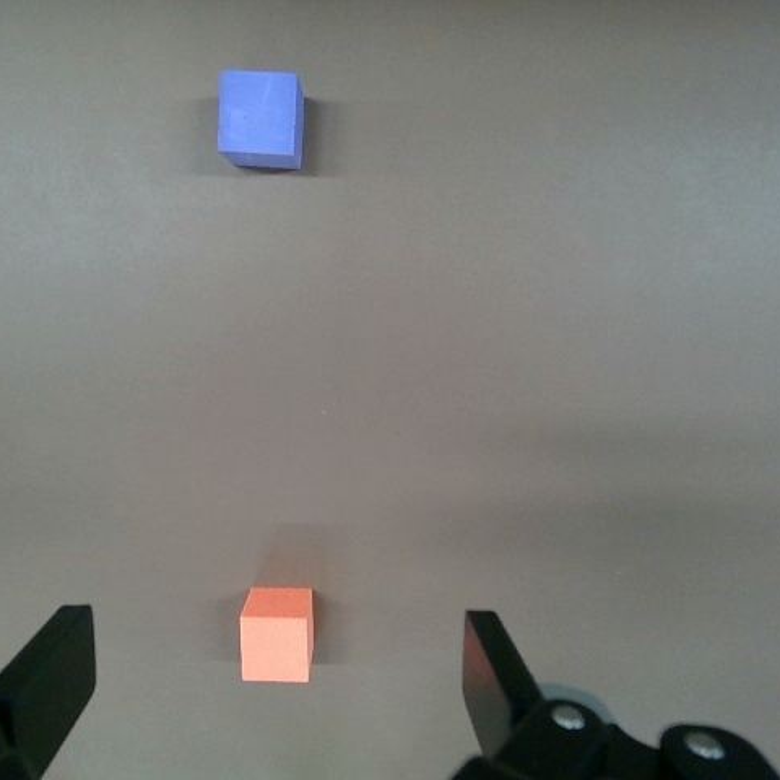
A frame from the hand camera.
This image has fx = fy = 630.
> Relative to the hand, does the orange block at (277, 621) fall on the left or right?
left
> Give the two-axis move, ignoring depth, that centers the gripper on the blue block at (262, 104).
left by 0.035m / up by 0.242m
> fingertips to the blue block at (262, 104), forward component along the gripper's pointing direction only?
0.346m
> How far ahead, along the approach direction, is the orange block at (277, 621) from the gripper fingers?
0.378m
